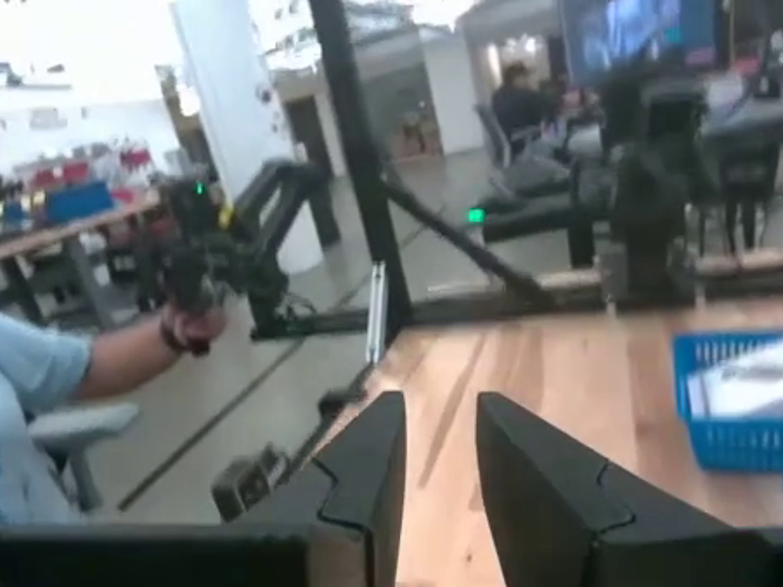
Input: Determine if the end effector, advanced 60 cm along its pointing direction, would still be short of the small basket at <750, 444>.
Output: No
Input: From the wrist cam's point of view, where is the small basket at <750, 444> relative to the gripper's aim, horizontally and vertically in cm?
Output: Right: 25.7 cm, then down: 17.9 cm
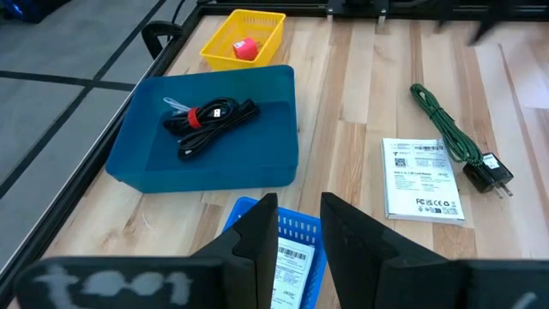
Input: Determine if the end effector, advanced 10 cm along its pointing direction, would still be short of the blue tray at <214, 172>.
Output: Yes
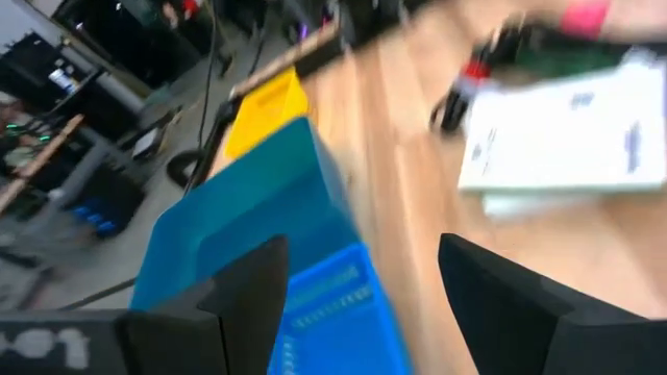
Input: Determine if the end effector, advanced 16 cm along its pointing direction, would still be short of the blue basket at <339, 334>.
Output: No
